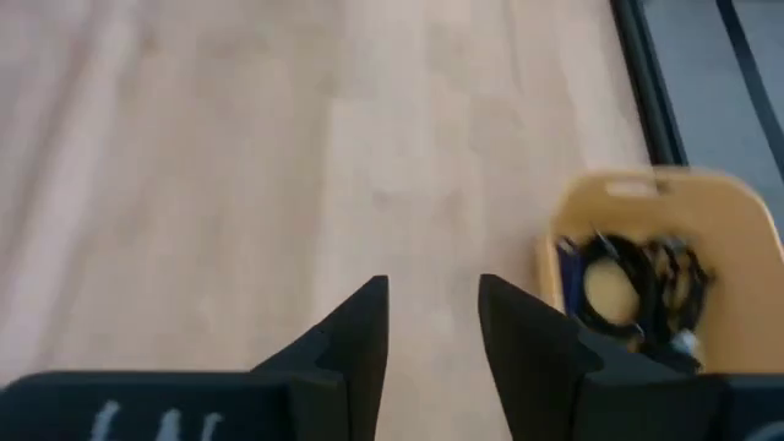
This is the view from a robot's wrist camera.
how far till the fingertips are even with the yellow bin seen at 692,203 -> 7.0 inches.
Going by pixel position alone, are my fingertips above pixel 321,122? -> No.
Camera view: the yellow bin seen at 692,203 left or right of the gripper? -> Right.
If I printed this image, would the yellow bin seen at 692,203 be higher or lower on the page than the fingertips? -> Higher.
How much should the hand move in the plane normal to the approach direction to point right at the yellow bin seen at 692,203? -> 8.2 inches right, 1.3 inches down.
